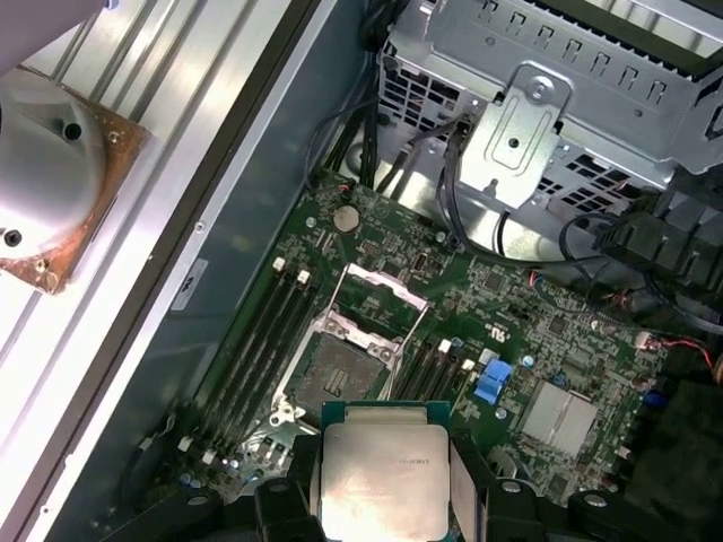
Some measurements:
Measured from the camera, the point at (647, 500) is 290 mm away.
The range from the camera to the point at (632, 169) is 269 mm.
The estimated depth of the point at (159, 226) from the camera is 366 mm.
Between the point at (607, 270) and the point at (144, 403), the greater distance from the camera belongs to the point at (607, 270).
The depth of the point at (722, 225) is 269 mm.
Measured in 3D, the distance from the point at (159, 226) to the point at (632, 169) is 344 mm.
